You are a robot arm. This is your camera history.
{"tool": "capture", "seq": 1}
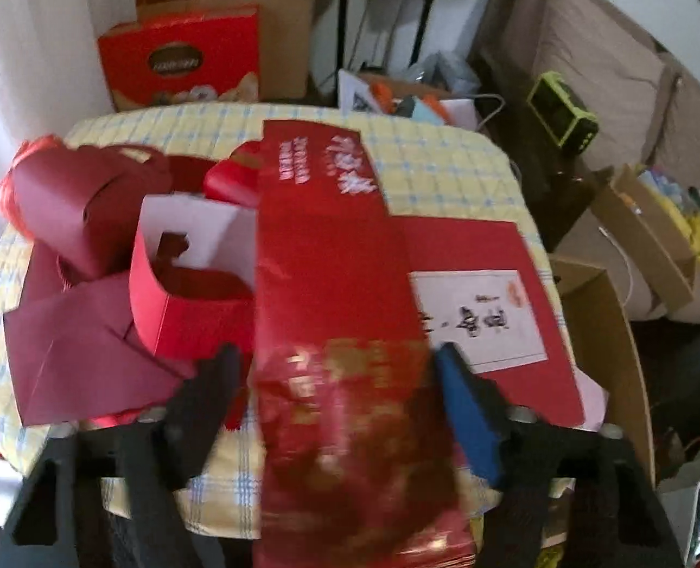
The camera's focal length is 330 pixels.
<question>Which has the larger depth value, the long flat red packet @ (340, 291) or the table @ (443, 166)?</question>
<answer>The table.</answer>
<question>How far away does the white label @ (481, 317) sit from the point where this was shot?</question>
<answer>142 mm.</answer>
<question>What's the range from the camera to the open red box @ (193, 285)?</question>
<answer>185 mm.</answer>
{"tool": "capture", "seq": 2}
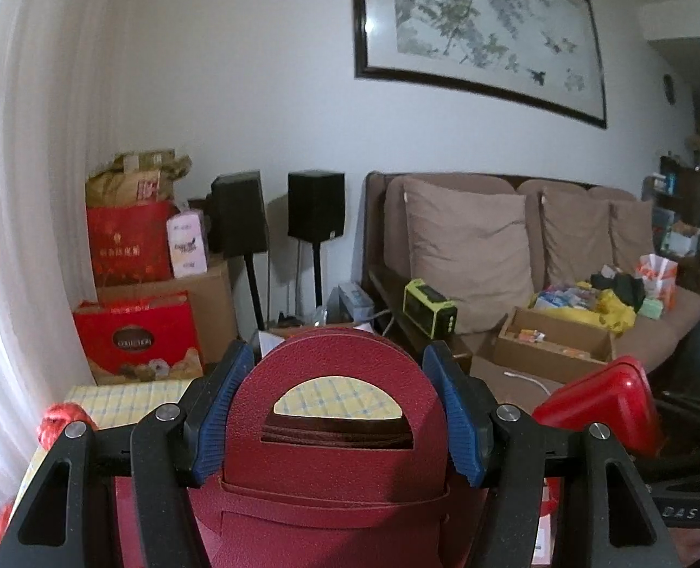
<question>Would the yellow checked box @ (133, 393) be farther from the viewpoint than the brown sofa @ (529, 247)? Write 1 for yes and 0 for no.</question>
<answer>0</answer>
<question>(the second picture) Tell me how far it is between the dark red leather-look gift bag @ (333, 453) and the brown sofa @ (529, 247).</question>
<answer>1364 mm.</answer>
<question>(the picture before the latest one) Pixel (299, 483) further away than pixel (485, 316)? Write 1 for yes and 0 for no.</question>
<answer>0</answer>
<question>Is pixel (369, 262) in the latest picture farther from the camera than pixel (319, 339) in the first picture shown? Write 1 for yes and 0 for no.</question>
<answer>1</answer>
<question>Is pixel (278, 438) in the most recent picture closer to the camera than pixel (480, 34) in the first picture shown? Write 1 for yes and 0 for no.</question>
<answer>1</answer>
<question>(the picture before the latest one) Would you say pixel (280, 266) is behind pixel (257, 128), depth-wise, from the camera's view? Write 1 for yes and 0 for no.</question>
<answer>0</answer>
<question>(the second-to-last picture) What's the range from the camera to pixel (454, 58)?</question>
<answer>834 mm.</answer>
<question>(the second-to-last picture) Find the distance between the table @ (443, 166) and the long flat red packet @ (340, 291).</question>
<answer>290 mm.</answer>
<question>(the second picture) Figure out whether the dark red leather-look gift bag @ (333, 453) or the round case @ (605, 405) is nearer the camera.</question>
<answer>The dark red leather-look gift bag.</answer>
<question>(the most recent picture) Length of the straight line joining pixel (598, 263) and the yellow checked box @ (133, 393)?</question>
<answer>1788 mm.</answer>
